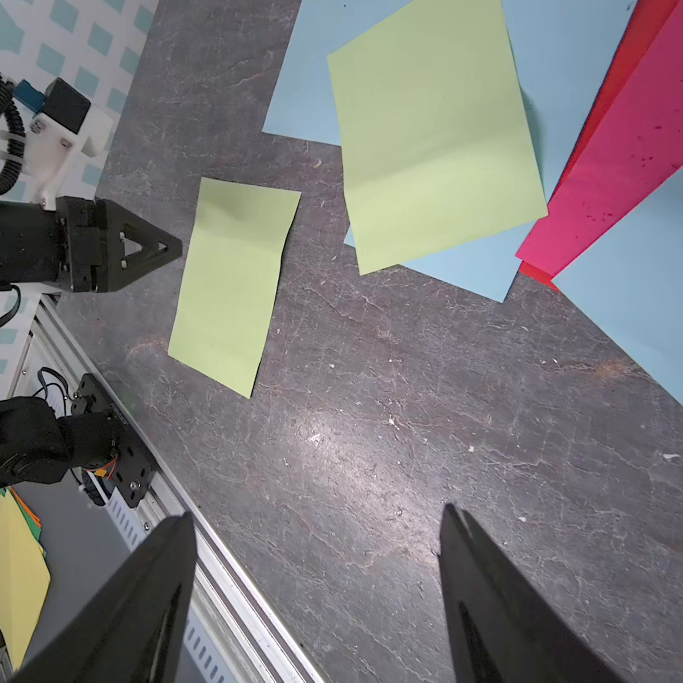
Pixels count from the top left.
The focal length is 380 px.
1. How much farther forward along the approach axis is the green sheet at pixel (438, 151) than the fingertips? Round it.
0.29 meters.
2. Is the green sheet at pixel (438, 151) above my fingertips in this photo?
Yes.
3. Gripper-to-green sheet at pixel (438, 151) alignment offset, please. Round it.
0.10 meters to the right, 0.07 meters up.
